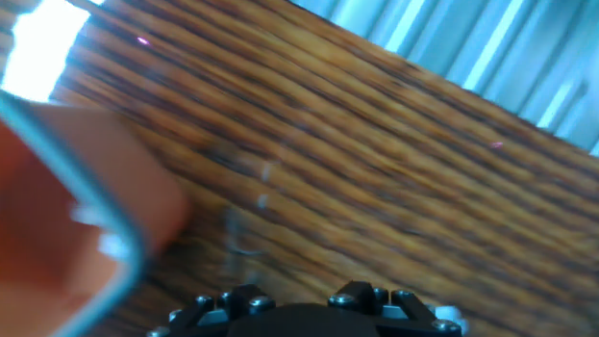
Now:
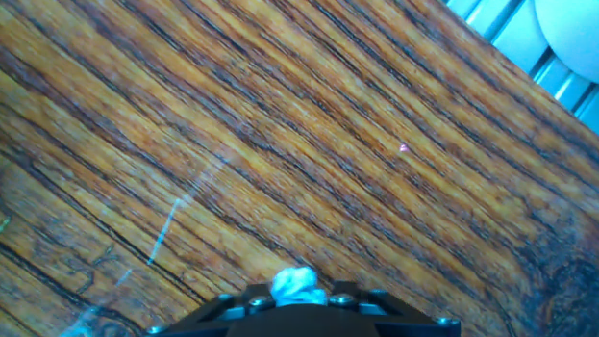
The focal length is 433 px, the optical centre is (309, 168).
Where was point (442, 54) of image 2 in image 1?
[525, 151]
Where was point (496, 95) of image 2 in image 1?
[568, 171]
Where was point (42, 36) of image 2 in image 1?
[273, 187]
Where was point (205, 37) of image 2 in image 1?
[366, 170]
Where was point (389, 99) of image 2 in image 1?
[491, 187]
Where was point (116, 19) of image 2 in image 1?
[313, 170]
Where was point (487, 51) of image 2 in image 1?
[558, 143]
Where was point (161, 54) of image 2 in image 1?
[341, 185]
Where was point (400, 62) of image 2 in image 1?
[495, 161]
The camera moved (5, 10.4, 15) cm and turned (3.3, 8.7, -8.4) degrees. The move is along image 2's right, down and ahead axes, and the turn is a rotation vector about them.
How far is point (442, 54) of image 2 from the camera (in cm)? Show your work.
Same point in image 1: (525, 151)
Lens distortion: small
Without the rotation = (525, 151) rotated by (-3.3, -8.7, 8.4) degrees = (447, 201)
Disparity in y = 201 − 54 = 147 px
Pixels from centre = 201 − 168 = 33 px
Depth = (focal length × move down − pixels from centre × move ahead) ÷ disparity = (433 × 10.4 − 33 × 15) ÷ 147 = (4503.2 − 495) ÷ 147 = 4008.2 ÷ 147 = 27.3 cm
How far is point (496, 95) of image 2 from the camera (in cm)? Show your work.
Same point in image 1: (568, 171)
Lens distortion: small
Without the rotation = (568, 171) rotated by (-3.3, -8.7, 8.4) degrees = (482, 225)
Disparity in y = 225 − 95 = 130 px
Pixels from centre = 225 − 168 = 57 px
Depth = (focal length × move down − pixels from centre × move ahead) ÷ disparity = (433 × 10.4 − 57 × 15) ÷ 130 = (4503.2 − 855) ÷ 130 = 3648.2 ÷ 130 = 28.1 cm
